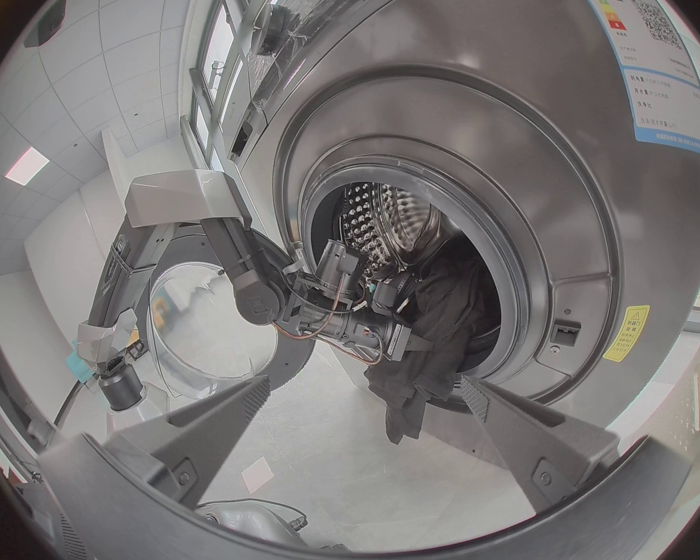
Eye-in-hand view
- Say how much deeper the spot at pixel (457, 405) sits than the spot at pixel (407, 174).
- 13.5 cm
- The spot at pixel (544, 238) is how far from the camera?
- 9.5 cm
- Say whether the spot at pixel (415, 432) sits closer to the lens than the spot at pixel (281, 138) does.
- no
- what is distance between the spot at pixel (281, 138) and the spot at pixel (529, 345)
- 34.0 cm
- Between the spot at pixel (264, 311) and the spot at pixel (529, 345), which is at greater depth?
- the spot at pixel (264, 311)
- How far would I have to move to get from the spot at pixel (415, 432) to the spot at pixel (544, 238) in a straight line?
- 30.4 cm
